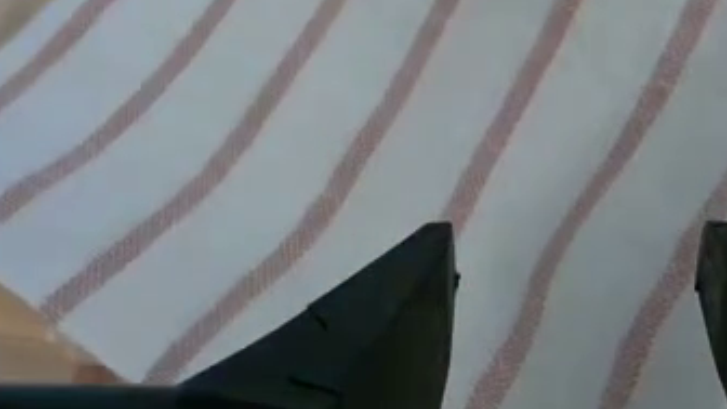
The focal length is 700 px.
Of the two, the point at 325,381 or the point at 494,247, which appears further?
the point at 494,247

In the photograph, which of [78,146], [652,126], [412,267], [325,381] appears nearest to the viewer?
[325,381]

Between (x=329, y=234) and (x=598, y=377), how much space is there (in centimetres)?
7.9

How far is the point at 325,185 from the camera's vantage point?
19.8cm

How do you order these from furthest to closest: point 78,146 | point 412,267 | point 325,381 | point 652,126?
point 78,146 > point 652,126 > point 412,267 > point 325,381

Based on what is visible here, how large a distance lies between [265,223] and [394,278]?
0.382 feet

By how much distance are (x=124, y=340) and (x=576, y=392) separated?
0.110 meters

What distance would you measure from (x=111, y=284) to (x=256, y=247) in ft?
0.118

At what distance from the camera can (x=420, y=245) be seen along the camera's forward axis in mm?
97

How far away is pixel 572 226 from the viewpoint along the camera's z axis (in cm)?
17.5

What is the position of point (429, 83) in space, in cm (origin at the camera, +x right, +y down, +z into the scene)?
(1.9, -3.4, 19.8)

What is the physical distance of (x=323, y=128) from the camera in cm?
20.2

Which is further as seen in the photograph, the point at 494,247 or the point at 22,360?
the point at 22,360

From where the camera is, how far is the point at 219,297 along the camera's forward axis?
0.628 feet

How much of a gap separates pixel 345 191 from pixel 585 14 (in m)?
0.083

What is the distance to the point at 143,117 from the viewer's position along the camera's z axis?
0.216 m

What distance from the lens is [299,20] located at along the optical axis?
0.691ft

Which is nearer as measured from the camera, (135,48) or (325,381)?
(325,381)

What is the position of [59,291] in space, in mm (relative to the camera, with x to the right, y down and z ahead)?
(-74, 21, 192)

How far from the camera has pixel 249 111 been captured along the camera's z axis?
8.25 inches

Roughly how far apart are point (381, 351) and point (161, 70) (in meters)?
0.171

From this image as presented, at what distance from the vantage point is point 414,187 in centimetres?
19.3

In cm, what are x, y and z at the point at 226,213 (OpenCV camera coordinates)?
(-3.6, 0.2, 20.2)
